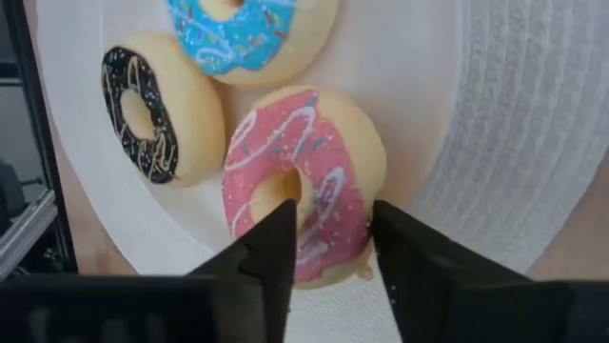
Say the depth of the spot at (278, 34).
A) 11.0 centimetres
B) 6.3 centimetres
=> A
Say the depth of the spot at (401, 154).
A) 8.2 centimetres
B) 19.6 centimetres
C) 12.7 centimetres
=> C
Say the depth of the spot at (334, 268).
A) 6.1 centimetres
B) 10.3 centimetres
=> B
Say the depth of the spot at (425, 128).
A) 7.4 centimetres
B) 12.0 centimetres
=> B
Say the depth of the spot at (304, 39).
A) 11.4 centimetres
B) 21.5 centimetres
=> A
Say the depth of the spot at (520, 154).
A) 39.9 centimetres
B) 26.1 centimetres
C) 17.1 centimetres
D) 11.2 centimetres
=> D
